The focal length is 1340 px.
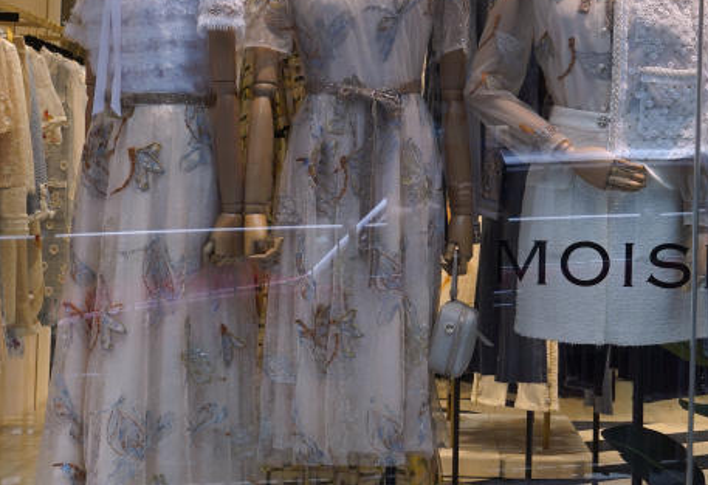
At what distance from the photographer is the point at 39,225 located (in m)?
3.16

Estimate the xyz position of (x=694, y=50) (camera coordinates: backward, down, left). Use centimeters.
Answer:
(-292, -43, -76)

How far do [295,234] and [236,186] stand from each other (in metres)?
0.16

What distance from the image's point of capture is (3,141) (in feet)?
10.5

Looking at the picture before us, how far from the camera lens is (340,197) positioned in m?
2.95

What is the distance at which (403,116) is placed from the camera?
9.59ft

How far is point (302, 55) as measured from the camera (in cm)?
295

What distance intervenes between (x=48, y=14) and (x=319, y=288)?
34.5 inches

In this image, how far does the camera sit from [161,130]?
2.99 meters

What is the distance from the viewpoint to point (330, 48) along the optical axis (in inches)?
116

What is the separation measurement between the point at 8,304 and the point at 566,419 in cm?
129

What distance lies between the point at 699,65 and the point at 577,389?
772 mm

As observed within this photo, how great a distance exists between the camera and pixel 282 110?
2952mm

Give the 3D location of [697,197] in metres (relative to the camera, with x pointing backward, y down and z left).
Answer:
(-2.93, -0.10, -0.77)

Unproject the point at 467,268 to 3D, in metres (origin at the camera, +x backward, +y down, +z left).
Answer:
(-2.94, 0.06, -0.25)

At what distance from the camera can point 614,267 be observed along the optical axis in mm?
2948

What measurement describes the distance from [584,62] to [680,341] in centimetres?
66

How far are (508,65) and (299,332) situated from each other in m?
0.75
